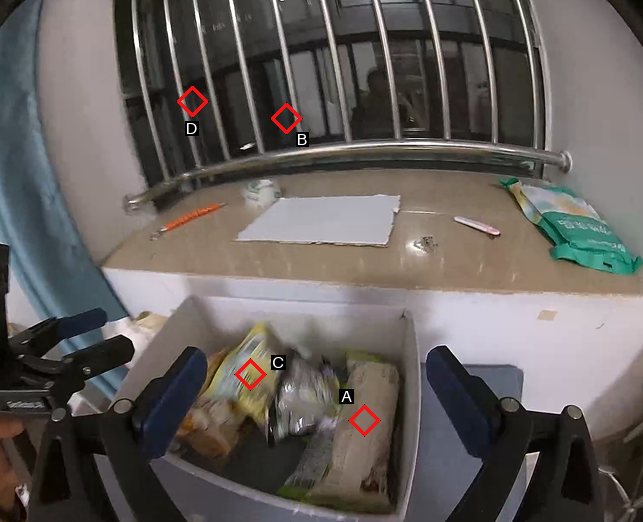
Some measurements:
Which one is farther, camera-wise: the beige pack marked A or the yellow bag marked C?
The yellow bag is the farther one.

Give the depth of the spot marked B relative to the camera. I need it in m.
0.674 meters, roughly.

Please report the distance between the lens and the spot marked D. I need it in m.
That's 0.696 meters.

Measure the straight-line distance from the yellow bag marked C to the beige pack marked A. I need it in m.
The distance is about 0.128 meters.

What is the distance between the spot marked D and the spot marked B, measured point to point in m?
Somewhere around 0.352 meters.

